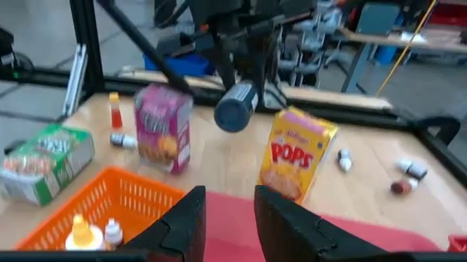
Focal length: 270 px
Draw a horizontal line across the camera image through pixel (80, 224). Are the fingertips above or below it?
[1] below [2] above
[2] above

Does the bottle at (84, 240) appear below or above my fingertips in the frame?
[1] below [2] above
[1] below

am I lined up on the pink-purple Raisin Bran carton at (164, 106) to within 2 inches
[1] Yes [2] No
[2] No

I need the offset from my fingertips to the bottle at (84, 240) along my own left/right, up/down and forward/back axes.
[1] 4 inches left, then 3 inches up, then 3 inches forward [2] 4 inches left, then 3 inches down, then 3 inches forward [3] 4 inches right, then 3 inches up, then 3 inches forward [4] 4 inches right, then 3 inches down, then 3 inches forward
[2] 4 inches left, then 3 inches down, then 3 inches forward

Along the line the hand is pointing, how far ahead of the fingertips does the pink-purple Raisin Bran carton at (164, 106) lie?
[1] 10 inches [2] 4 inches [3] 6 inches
[1] 10 inches

